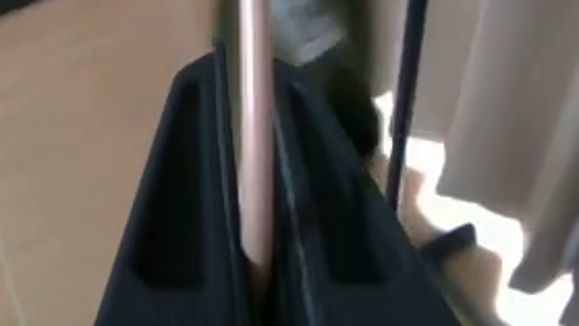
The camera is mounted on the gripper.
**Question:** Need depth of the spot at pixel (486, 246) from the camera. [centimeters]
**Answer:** approximately 121.8 centimeters

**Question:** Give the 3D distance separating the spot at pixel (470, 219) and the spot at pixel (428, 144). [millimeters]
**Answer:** approximately 162 millimeters

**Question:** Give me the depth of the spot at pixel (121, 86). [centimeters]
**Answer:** approximately 152.1 centimeters

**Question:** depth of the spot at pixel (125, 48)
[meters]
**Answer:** approximately 1.600 meters

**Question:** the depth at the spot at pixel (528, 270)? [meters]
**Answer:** approximately 1.165 meters

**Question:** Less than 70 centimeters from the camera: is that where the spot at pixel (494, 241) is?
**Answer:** no

